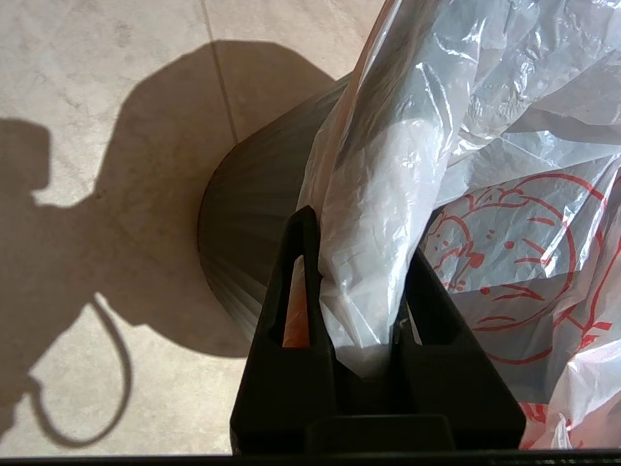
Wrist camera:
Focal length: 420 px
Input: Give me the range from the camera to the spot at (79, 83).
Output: 317 mm
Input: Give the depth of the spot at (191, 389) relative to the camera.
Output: 378 mm
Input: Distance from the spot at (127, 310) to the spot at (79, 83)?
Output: 181 mm
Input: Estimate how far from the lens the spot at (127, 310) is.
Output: 346 mm
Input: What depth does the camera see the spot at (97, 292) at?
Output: 334 mm
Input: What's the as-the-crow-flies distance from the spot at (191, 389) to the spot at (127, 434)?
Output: 62 mm
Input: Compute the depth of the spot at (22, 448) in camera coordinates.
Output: 317 mm
